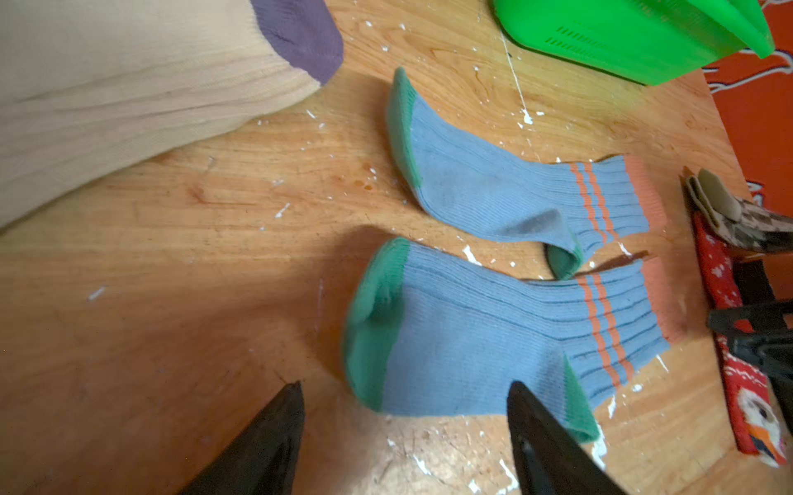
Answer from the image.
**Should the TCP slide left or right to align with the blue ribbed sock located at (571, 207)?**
right

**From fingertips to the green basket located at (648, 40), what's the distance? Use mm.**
355 mm

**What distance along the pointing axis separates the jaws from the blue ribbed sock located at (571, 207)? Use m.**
0.145 m

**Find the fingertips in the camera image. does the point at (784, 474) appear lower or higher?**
lower

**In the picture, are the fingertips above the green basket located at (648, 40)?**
no

